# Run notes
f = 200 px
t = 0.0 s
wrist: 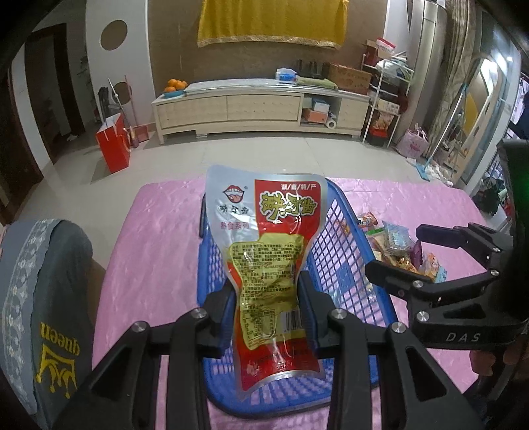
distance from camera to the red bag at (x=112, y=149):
1061 mm.
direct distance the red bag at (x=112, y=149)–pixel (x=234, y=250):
1536 mm.
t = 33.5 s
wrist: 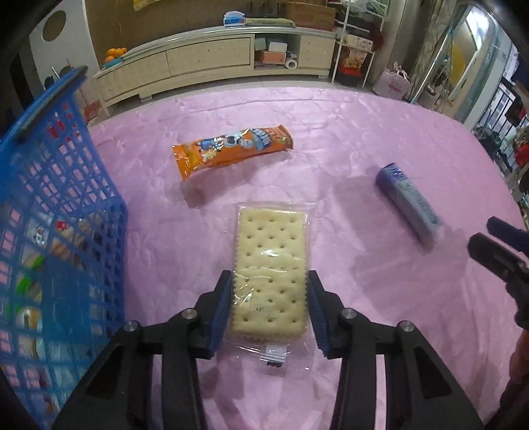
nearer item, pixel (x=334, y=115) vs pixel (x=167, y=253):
Pixel (x=167, y=253).
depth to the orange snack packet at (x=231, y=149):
155 mm.
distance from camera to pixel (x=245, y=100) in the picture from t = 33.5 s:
243 mm.
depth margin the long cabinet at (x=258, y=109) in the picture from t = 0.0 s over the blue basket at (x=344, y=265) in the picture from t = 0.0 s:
1104 mm.
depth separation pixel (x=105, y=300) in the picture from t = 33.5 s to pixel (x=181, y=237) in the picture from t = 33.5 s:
55 mm.
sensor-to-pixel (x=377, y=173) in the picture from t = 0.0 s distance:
1303 mm.
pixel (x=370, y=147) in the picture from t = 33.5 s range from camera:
209 mm.
